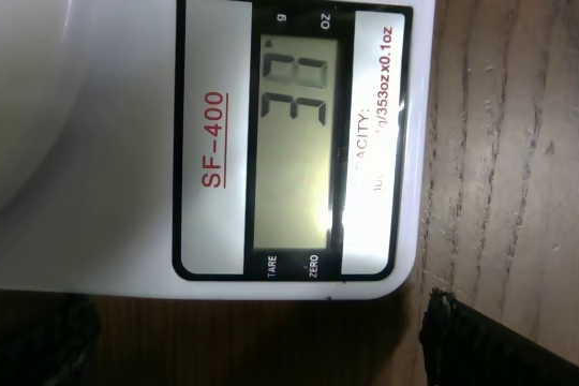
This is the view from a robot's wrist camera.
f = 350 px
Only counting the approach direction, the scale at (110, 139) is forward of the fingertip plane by 0.01 m.
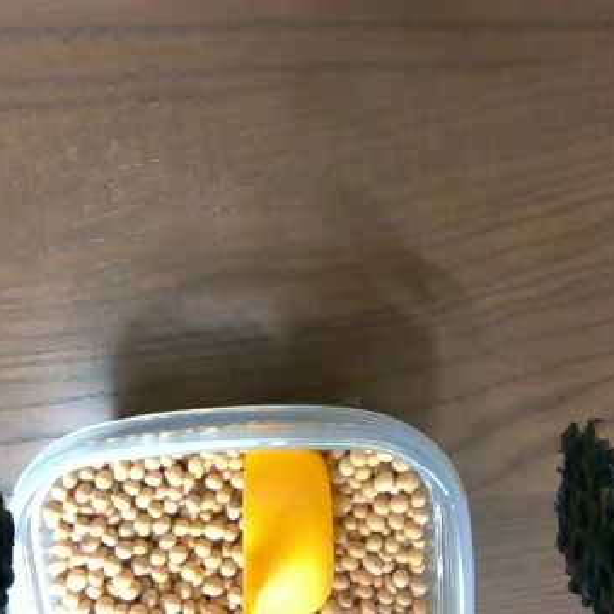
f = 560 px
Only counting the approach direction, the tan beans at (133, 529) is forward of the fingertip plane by 0.08 m.
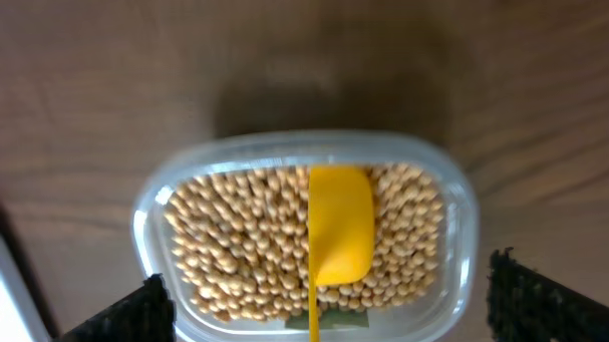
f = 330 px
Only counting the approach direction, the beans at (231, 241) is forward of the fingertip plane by 0.07 m.
